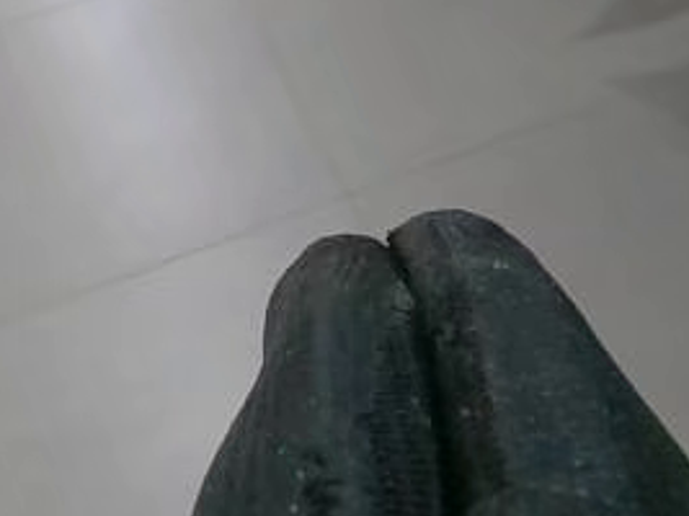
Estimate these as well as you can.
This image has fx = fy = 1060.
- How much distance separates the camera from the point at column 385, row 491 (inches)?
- It's roughly 2.5 in from the lens.
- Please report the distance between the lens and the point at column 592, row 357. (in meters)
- The point at column 592, row 357 sits about 0.074 m away.
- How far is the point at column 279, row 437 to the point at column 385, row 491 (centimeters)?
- Close to 0.8 cm.
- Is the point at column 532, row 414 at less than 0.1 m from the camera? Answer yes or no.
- Yes.
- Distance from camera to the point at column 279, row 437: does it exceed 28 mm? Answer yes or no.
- Yes.
